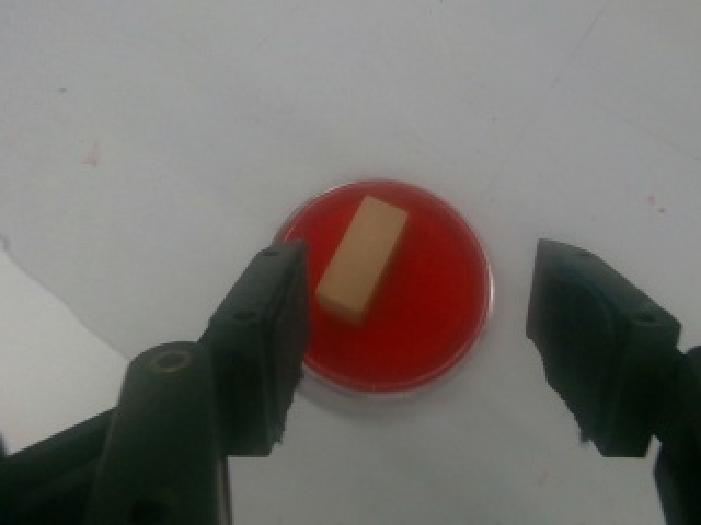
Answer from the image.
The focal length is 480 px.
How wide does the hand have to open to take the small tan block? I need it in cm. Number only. 1.5
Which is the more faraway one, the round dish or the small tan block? round dish
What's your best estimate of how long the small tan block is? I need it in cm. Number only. 3.8
